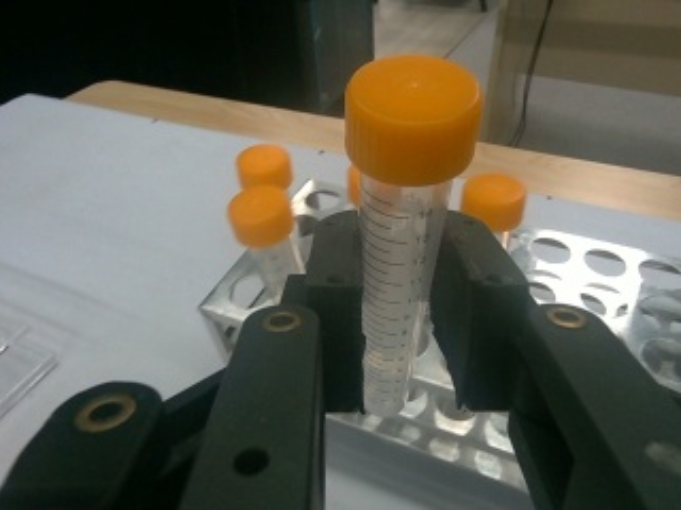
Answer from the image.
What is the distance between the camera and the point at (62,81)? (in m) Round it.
1.17
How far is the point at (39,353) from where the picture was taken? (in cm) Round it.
28
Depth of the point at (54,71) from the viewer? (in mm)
1141
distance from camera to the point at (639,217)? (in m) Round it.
0.34
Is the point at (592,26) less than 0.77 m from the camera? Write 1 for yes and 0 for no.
0
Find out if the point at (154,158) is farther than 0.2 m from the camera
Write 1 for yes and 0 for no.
1
